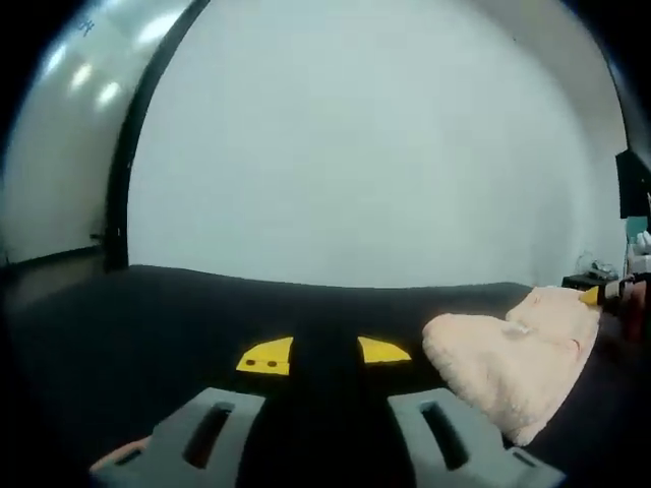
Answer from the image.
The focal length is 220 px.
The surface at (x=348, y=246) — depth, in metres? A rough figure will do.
0.47
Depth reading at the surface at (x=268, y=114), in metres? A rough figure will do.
0.41
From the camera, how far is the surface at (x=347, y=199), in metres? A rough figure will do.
0.46
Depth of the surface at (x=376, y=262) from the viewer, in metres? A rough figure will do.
0.49
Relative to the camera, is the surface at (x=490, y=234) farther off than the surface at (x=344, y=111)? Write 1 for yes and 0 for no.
1
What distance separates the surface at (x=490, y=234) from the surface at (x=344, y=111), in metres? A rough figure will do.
0.54
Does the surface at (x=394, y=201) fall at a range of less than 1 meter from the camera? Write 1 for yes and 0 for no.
1
